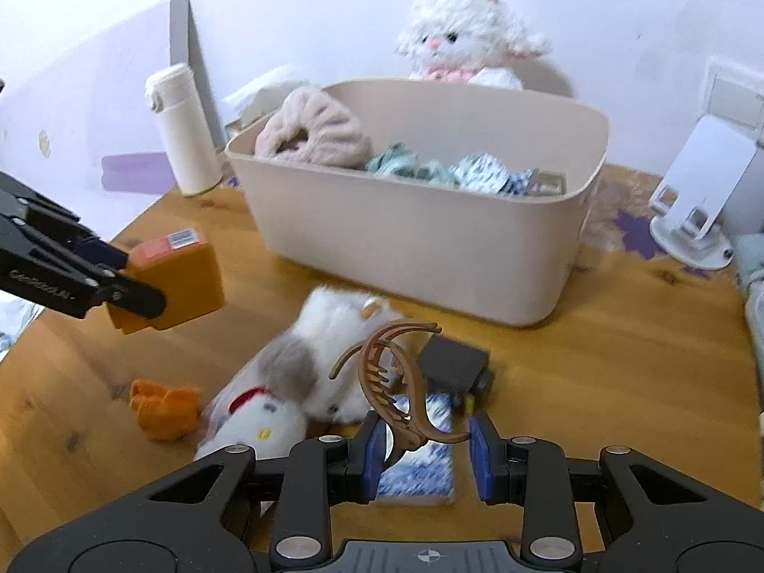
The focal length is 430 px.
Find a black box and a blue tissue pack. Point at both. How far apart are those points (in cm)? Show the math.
Black box: pixel (452, 363), depth ≈ 24.7 cm
Blue tissue pack: pixel (420, 466), depth ≈ 21.9 cm
Difference in the image plane ≈ 5.6 cm
Depth difference = 24.7 − 21.9 = 2.8 cm
Distance = √(difference in the image plane² + depth difference²) = √(5.6² + 2.8²) = 6.3 cm
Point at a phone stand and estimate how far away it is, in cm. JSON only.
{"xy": [702, 201], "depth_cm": 31.6}
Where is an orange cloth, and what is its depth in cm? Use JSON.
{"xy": [164, 409], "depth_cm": 23.8}
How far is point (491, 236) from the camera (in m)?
0.251
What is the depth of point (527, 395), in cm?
26.2
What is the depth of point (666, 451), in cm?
22.7
